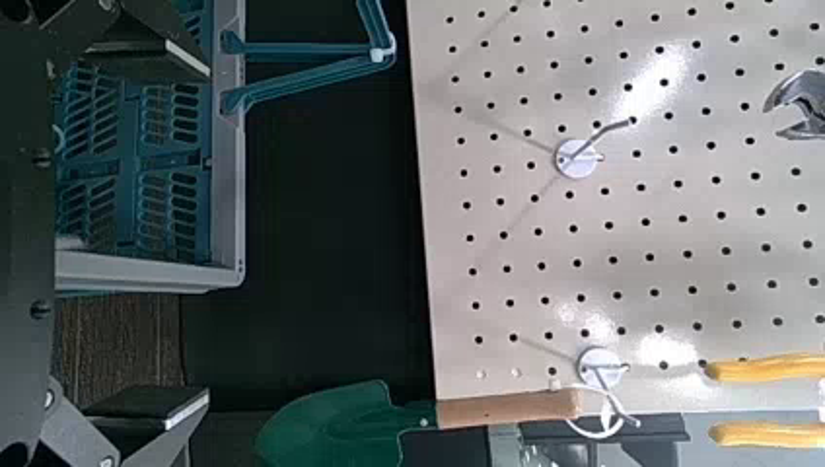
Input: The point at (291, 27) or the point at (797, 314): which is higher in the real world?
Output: the point at (797, 314)
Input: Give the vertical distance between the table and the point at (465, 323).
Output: 0.021 metres
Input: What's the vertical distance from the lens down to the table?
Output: 0.387 metres
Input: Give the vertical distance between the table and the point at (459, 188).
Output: 0.020 metres
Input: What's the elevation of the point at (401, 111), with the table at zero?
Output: 0.000 metres
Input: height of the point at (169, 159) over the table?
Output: 0.130 metres
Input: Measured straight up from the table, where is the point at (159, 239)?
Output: 0.135 metres
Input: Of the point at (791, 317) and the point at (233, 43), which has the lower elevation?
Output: the point at (791, 317)
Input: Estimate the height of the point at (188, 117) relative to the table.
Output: 0.126 metres
